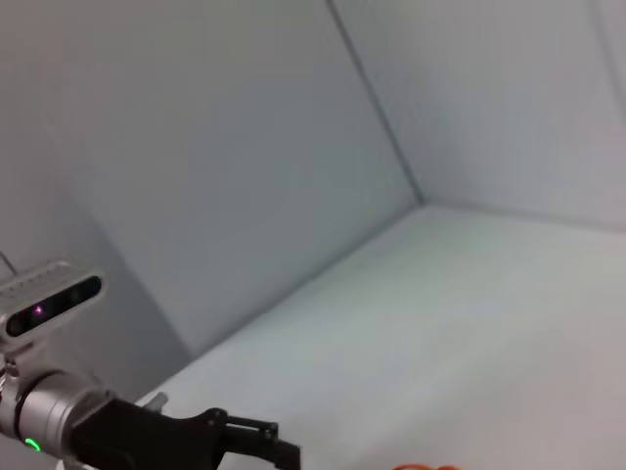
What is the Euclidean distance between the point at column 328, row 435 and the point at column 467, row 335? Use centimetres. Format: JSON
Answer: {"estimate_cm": 14.9}
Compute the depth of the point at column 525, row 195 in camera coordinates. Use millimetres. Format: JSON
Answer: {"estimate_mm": 662}
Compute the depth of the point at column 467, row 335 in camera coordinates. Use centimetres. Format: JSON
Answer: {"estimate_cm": 52.8}
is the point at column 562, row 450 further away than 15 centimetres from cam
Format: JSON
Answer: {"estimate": true}
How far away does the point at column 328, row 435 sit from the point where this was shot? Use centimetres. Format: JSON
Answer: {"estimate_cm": 50.4}
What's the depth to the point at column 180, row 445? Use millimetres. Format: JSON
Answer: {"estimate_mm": 381}
